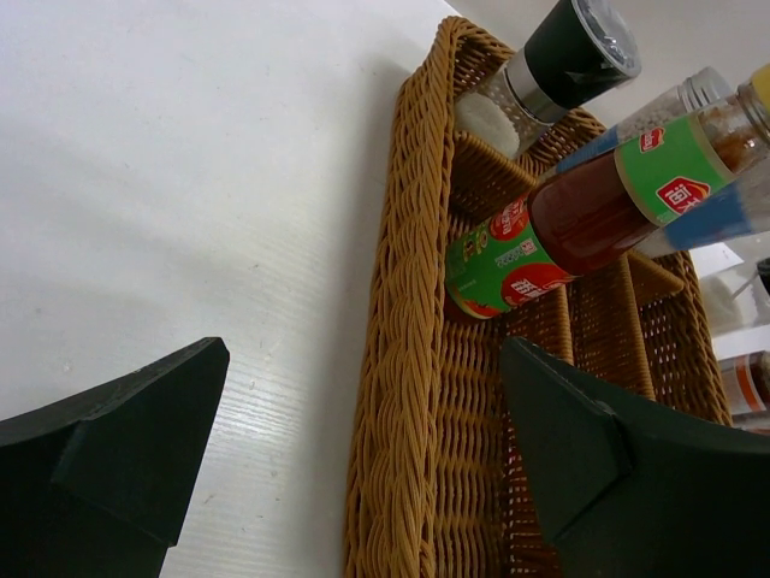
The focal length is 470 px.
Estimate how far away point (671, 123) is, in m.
0.194
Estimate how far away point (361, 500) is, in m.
0.211
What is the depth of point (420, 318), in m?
0.208
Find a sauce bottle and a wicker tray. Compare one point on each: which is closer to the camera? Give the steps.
Sauce bottle: at (590, 213), depth ≈ 21.2 cm
Wicker tray: at (415, 532), depth ≈ 16.9 cm
Comparison: 16.9 < 21.2
Answer: wicker tray
